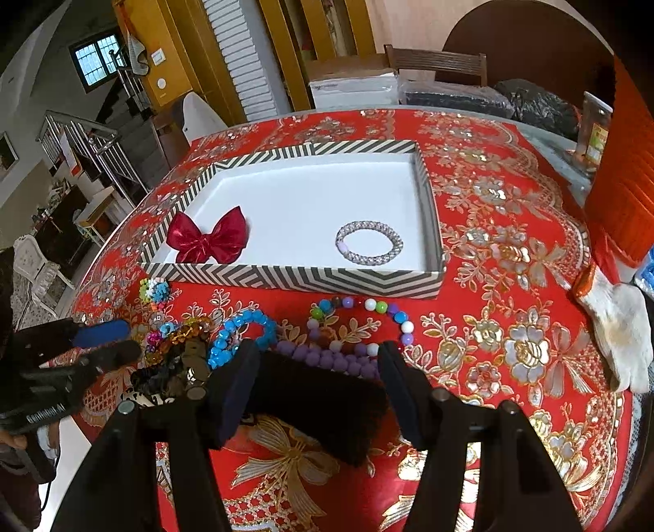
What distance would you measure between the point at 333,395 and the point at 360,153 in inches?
12.14

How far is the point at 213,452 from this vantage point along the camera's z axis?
0.147 m

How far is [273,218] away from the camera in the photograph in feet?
0.950

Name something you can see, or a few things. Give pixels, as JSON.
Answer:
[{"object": "jar", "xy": [595, 131]}, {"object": "multicoloured bead bracelet", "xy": [403, 317]}, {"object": "silver bracelet", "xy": [368, 262]}, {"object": "blue bead bracelet", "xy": [221, 348]}, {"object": "white glove", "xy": [617, 319]}, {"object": "tall orange ribbed container", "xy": [626, 197]}]

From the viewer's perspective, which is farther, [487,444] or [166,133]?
[166,133]

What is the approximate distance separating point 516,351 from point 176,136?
1.518 m

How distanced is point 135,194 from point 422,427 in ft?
8.804

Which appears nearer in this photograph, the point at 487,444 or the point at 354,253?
the point at 487,444

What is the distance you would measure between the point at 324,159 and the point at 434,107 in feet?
1.449

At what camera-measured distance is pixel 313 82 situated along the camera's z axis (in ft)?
1.845

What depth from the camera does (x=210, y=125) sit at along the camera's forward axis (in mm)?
970

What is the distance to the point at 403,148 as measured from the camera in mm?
291

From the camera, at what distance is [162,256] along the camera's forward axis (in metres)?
0.290

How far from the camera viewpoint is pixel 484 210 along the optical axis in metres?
0.230

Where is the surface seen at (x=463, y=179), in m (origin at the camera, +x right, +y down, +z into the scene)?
(0.195, -0.133, 0.269)

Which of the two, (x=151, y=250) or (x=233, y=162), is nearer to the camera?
(x=151, y=250)

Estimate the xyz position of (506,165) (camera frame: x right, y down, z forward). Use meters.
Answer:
(0.297, -0.178, 0.275)

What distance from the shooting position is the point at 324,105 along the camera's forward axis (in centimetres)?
61.8
